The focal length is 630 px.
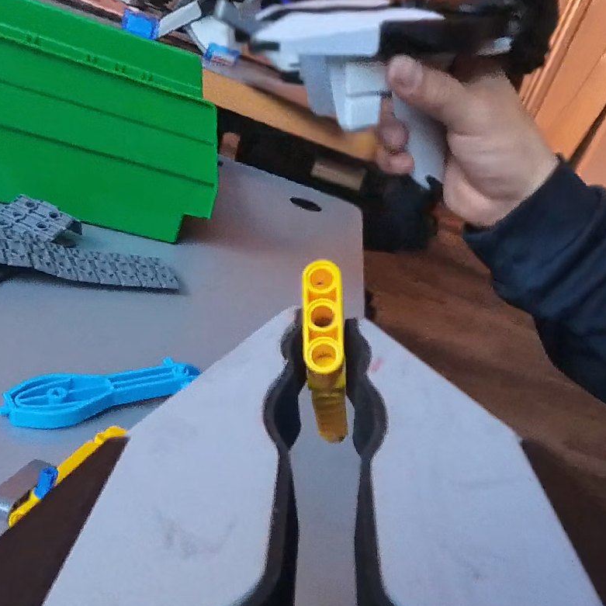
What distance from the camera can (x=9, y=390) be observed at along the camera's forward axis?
250 mm

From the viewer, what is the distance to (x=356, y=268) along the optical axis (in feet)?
1.80

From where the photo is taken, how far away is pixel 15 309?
0.32 metres

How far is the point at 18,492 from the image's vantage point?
0.19 metres

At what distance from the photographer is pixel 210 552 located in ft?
0.24

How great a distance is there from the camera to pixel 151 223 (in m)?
0.45

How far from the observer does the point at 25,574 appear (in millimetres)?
72

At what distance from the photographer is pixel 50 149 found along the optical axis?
415mm
